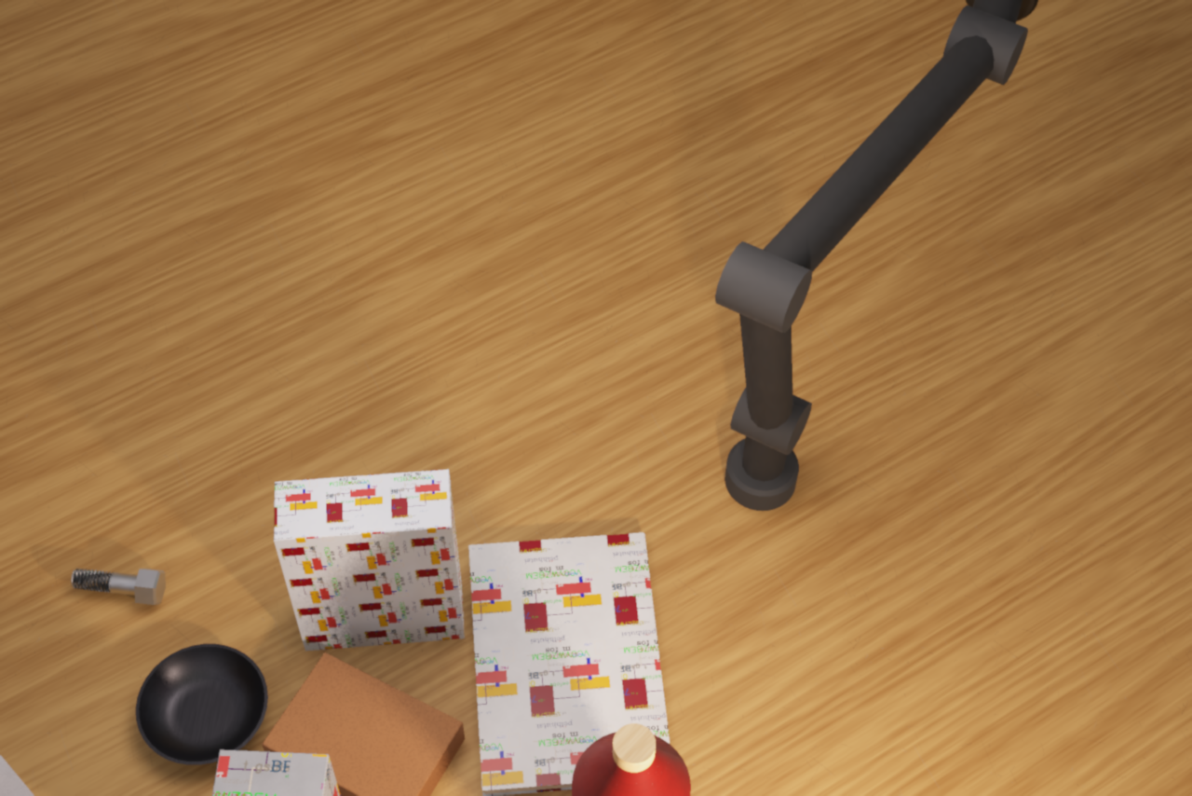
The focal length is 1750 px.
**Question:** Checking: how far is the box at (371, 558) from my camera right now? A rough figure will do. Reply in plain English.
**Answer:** It's about 1.5 metres away.

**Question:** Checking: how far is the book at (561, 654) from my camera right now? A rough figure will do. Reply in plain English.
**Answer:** It's about 1.6 metres away.

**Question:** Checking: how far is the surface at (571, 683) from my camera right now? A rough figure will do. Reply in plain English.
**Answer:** It's about 1.6 metres away.

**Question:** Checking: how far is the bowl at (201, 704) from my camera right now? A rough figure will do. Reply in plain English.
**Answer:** It's about 1.6 metres away.

